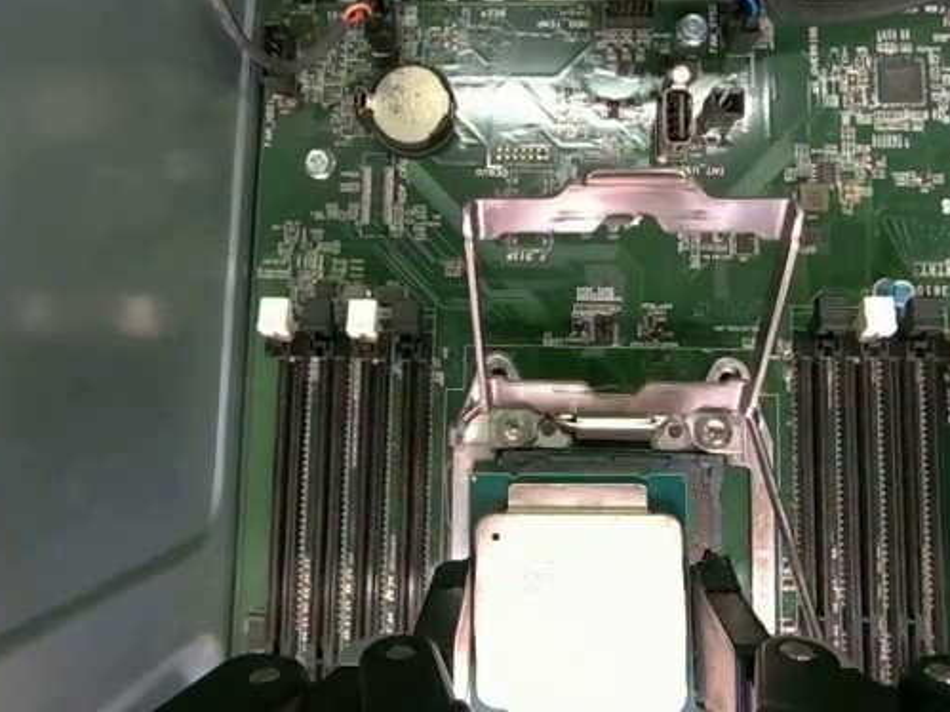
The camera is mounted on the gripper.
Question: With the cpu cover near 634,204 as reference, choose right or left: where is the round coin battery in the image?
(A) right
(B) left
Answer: B

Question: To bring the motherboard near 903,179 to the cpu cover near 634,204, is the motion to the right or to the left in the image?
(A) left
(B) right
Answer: A

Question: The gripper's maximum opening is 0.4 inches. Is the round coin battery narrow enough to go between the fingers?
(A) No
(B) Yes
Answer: A

